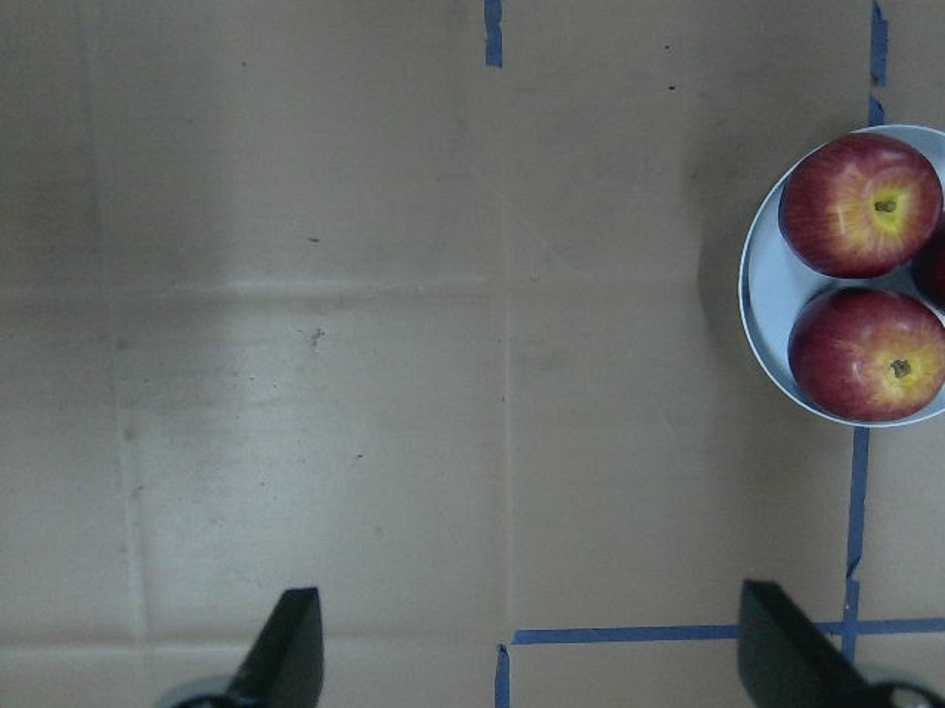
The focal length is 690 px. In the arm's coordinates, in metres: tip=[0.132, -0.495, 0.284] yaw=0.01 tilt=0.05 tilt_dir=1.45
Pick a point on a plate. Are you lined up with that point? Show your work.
Plate: pixel (759, 311)
Spot straight below the gripper: (493, 414)
Error right in the image ≈ 0.169 m
Error up in the image ≈ 0.062 m
Image right, in the arm's axes = (cos(yaw), sin(yaw)) = (cos(0.01), sin(0.01)) = (1.000, 0.010)
Image up, in the arm's axes = (-sin(yaw), cos(yaw)) = (-0.010, 1.000)
Move = error right × image right + error up × image up = 0.169 × (1.000, 0.010) + 0.062 × (-0.010, 1.000) = (0.168, 0.064) m
New position = tip + move = (0.132, -0.495) + (0.168, 0.064) = (0.300, -0.431) m
Distance to move = √(0.168² + 0.064²) = 0.180 m
Lined up (within 0.02 m)? 0.180 ≥ 0.02, so no
